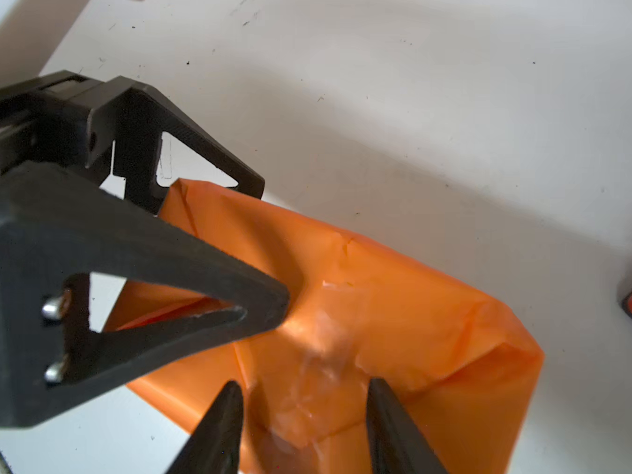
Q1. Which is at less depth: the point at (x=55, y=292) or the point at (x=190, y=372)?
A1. the point at (x=55, y=292)

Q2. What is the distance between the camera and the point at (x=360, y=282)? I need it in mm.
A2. around 109 millimetres

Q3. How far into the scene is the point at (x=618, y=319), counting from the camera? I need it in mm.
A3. around 200 millimetres

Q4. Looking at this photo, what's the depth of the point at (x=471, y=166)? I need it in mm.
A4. around 238 millimetres

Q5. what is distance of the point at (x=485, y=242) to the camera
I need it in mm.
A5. around 224 millimetres

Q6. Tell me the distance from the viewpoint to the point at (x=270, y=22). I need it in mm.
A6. around 312 millimetres

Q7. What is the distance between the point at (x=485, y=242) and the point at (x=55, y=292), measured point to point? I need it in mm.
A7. around 235 millimetres

